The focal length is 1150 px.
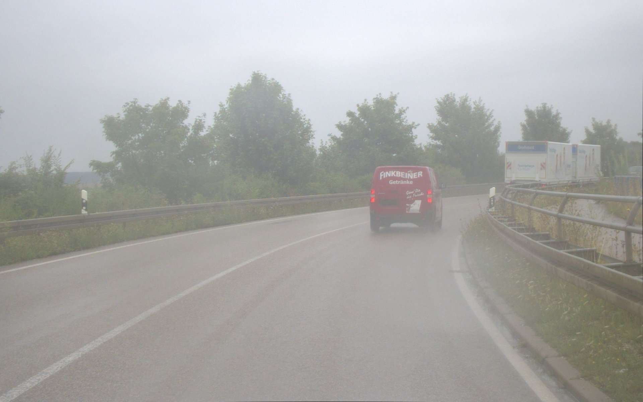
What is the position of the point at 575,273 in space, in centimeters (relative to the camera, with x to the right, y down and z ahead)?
(263, 78, 1176)

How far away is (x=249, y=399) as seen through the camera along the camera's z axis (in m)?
8.04

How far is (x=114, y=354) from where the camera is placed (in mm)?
9953

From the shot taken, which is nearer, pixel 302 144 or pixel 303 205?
pixel 303 205

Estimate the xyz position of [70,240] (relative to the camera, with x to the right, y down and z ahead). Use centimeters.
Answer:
(-512, 89, 2362)

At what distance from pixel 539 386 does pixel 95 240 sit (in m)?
17.5

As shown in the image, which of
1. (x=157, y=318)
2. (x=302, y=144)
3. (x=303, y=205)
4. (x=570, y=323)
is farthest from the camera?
(x=302, y=144)

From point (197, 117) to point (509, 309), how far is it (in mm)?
33115

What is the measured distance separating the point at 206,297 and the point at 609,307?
5.76 metres

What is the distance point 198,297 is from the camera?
14.7 meters

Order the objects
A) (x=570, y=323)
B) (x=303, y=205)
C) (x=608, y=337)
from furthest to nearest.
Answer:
(x=303, y=205)
(x=570, y=323)
(x=608, y=337)

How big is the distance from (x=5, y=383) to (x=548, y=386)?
13.1 ft

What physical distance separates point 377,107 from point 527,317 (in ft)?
212

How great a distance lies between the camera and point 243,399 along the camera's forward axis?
806 centimetres

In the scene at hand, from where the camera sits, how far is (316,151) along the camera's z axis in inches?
2245

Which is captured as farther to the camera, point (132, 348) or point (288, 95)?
point (288, 95)

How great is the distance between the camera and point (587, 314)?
1009cm

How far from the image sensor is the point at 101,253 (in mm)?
23238

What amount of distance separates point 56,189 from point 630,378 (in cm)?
3071

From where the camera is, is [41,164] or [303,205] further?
[303,205]

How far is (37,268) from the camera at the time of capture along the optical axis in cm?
1925

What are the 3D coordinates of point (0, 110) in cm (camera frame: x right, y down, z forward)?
(-771, -209, 2777)

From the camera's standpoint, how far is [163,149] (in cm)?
4292
